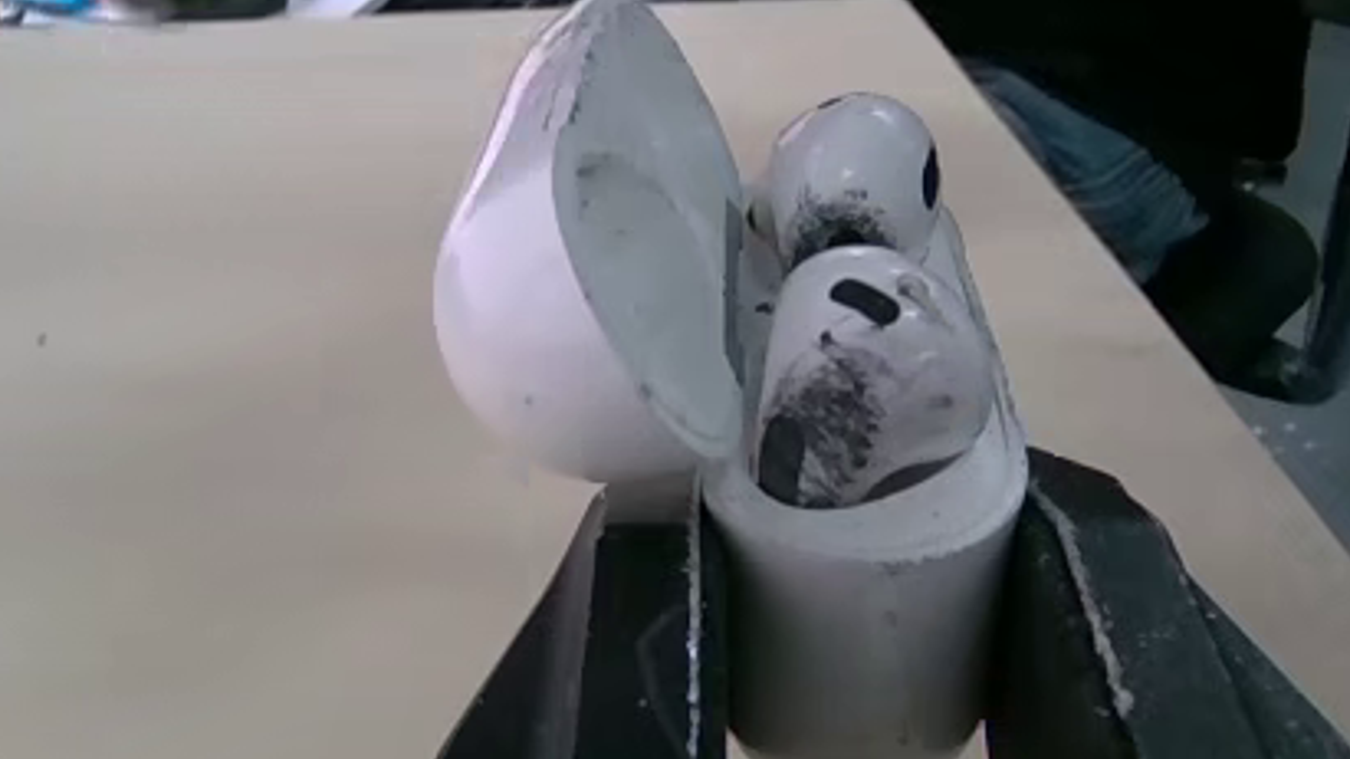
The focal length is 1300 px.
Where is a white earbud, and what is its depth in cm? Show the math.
Pixel: (881, 369)
Opposite edges: (767, 367), (992, 398)
Size in pixels = sqrt((992 - 767)^2 + (398 - 367)^2) = 227 px
Actual size ≈ 1.3 cm
Depth = focal length * actual size / size in pixels = 1300 * 1.3 / 227 = 7.4 cm
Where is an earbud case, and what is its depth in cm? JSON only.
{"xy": [602, 287], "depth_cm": 6.9}
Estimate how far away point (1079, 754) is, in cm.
6.7
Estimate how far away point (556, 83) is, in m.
0.080
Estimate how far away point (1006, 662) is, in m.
0.081
